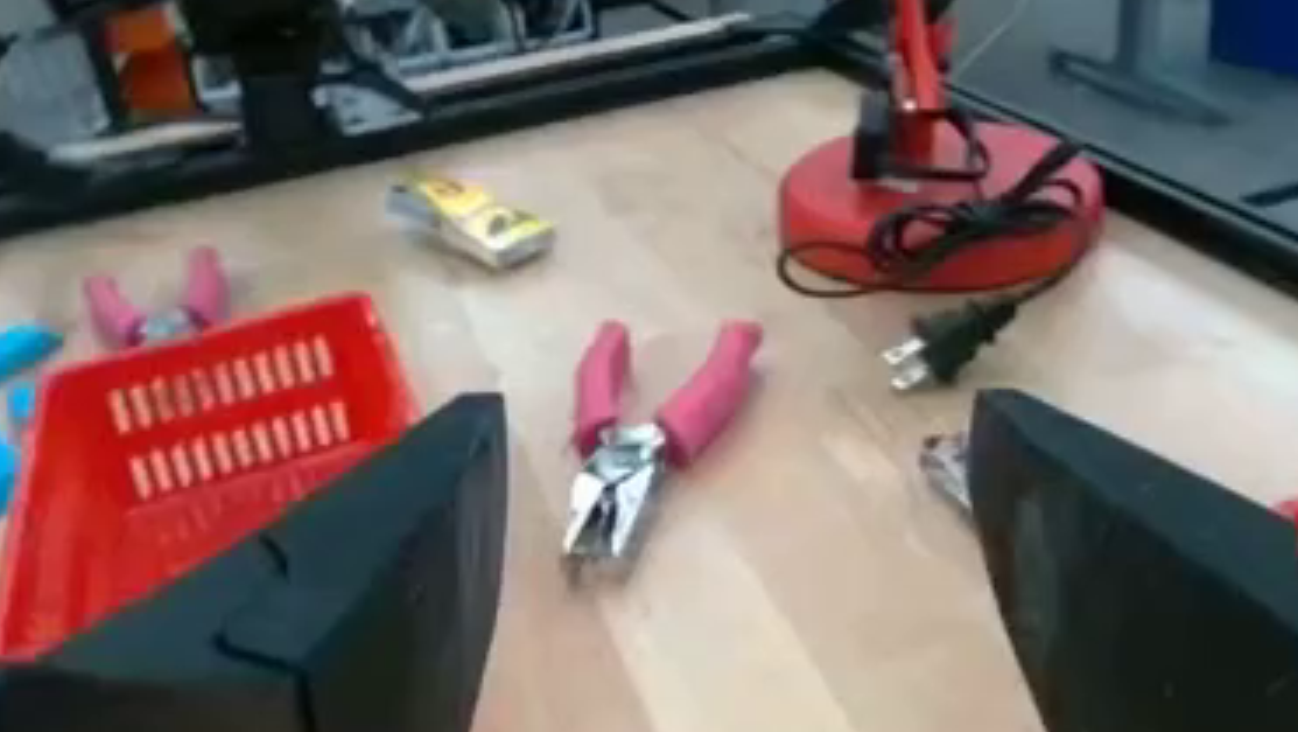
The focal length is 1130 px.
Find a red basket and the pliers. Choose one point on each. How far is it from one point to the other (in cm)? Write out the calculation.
Red basket: pixel (197, 429), depth ≈ 37.4 cm
Pliers: pixel (635, 450), depth ≈ 36.7 cm
Difference in the image plane ≈ 14.5 cm
Depth difference = 37.4 - 36.7 = 0.7 cm
Distance = √(difference in the image plane² + depth difference²) = √(14.5² + 0.7²) = 14.5 cm
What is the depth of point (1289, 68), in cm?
301.4
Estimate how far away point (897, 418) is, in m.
0.39
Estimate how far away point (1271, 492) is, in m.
0.34
